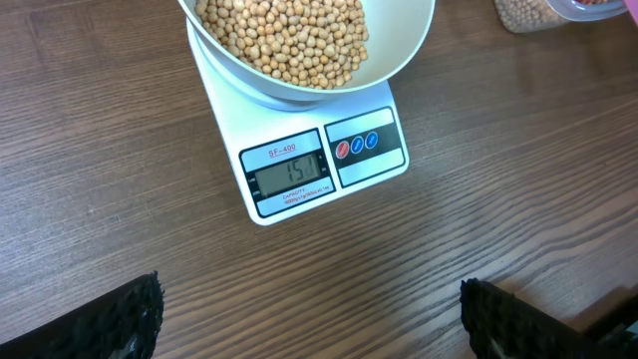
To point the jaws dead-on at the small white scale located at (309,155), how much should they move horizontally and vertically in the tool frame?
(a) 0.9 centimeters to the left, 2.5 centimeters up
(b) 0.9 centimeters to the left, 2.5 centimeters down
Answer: b
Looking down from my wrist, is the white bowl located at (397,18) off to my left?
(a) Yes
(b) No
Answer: b
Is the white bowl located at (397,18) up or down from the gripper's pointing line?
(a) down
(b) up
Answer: b
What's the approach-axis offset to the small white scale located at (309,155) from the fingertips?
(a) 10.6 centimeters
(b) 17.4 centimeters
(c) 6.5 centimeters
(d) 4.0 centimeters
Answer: b
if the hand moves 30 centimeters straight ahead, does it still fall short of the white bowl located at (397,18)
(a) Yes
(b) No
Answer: b
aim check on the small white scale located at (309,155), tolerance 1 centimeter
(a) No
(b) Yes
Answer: a
